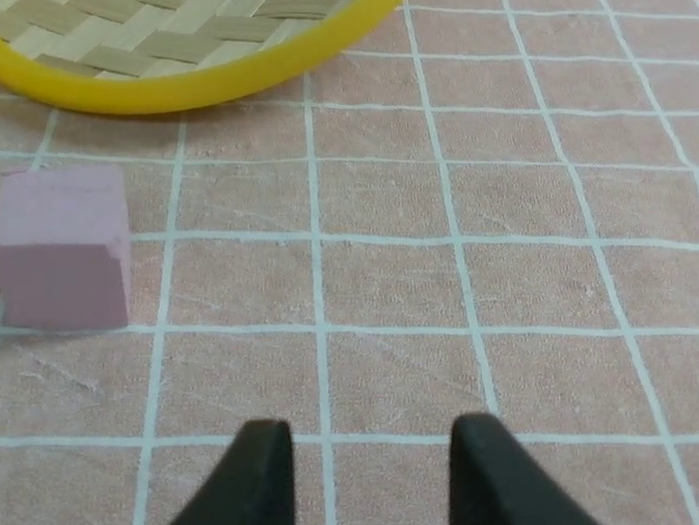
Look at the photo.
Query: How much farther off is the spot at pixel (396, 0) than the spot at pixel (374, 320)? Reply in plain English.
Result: 0.061 metres behind.
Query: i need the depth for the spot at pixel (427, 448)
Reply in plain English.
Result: Roughly 0.256 metres.
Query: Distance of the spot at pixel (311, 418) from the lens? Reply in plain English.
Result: Depth: 0.260 metres.
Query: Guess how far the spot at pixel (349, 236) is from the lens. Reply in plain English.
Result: That's 0.315 metres.
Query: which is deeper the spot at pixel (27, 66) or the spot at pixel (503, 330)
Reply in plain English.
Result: I'd go with the spot at pixel (27, 66).
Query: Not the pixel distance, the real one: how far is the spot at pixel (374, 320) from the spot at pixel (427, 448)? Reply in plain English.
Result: Looks like 0.047 metres.
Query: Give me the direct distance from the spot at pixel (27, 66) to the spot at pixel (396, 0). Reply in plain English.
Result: About 0.140 metres.
